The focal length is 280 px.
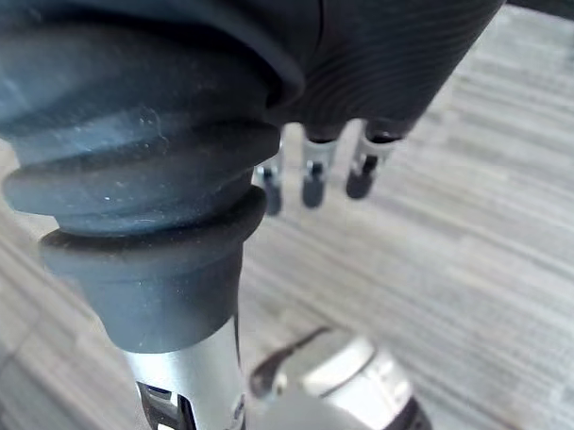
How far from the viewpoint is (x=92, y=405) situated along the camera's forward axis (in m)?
0.544

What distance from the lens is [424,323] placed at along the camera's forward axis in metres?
0.528

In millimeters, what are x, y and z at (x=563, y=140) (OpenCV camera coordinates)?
(580, -158, 613)

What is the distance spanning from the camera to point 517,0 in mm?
715

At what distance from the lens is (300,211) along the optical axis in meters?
0.626

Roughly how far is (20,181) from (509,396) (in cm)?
67.9

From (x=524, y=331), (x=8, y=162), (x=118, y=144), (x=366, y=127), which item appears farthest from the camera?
(x=8, y=162)

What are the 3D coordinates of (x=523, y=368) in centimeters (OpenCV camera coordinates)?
(40.7, 26.4, 49.0)

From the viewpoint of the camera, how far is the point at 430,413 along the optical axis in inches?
18.96

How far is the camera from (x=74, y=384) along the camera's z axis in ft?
1.842

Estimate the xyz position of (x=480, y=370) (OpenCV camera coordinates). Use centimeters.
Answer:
(33.5, 27.0, 49.6)

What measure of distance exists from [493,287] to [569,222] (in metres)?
0.203

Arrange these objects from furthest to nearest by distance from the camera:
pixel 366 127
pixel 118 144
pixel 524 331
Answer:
1. pixel 524 331
2. pixel 366 127
3. pixel 118 144

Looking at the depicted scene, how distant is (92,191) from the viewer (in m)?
0.046

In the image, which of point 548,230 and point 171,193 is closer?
point 171,193

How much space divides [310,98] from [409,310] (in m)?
0.551

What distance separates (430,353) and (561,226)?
13.98 inches

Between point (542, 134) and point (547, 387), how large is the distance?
1.624 ft

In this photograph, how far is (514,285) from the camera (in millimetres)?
534

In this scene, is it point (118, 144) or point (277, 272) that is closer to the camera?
point (118, 144)

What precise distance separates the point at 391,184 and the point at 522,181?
255mm

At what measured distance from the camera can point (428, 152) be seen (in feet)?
2.100

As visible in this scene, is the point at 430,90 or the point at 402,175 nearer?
the point at 430,90
